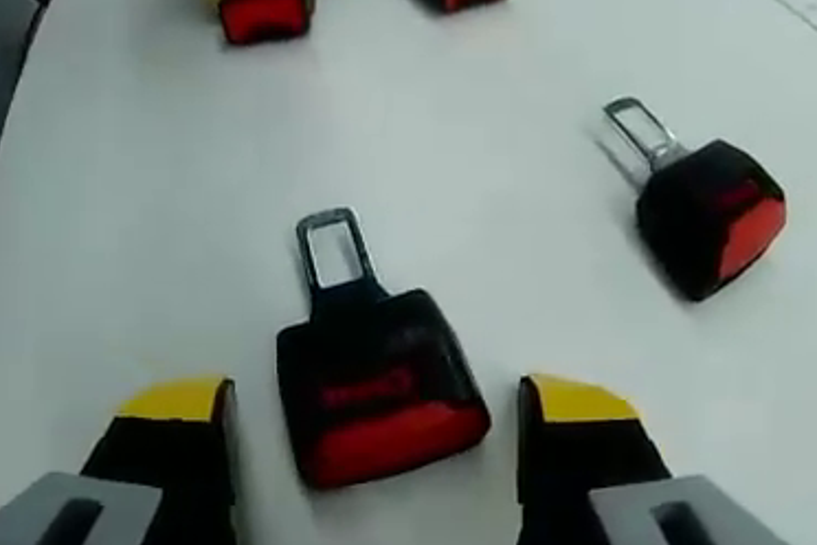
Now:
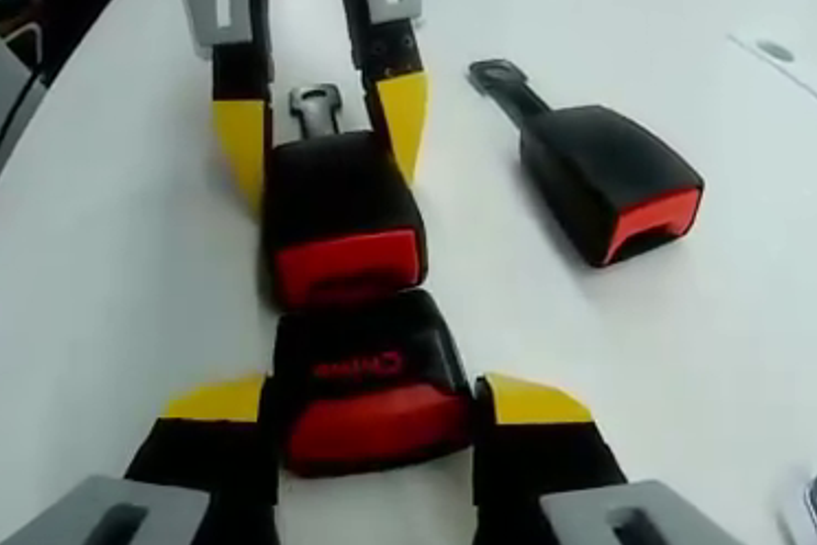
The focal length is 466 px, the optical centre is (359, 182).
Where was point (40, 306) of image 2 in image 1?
[80, 110]
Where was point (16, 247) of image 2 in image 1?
[51, 91]
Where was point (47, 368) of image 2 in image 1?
[91, 135]
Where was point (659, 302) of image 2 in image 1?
[491, 27]
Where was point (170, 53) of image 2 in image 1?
out of view
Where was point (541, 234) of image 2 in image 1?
[411, 3]
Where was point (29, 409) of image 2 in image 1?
[80, 161]
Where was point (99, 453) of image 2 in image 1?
[135, 159]
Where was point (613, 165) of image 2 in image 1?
out of view
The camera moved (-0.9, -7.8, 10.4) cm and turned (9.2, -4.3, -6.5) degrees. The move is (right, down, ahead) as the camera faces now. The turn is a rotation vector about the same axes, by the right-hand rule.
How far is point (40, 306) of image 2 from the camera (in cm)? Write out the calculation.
Same point in image 1: (80, 110)
Lens distortion: too large to triangulate
Estimated depth ≈ 16.8 cm
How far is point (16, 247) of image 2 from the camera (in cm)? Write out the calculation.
Same point in image 1: (51, 91)
Lens distortion: too large to triangulate
Estimated depth ≈ 20.0 cm
